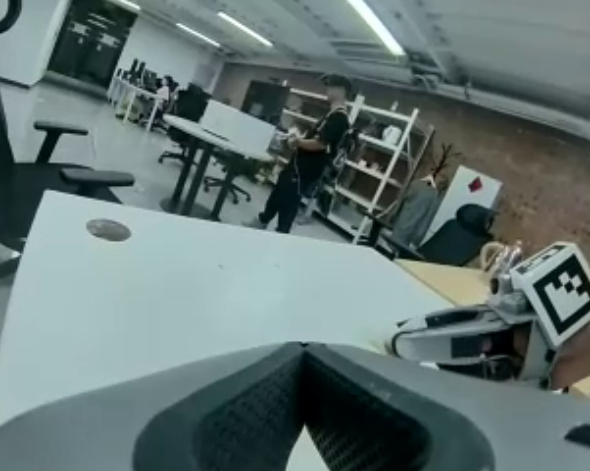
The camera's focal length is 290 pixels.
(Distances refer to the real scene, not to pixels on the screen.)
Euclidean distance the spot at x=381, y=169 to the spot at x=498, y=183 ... 1.65 m
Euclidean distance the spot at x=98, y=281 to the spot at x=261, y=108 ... 4.53 m
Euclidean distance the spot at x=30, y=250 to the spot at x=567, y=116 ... 4.17 m
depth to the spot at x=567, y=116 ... 2.44 m
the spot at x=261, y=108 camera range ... 4.31 m
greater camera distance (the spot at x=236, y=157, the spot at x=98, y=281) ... the spot at x=236, y=157
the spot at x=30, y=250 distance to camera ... 0.24 m
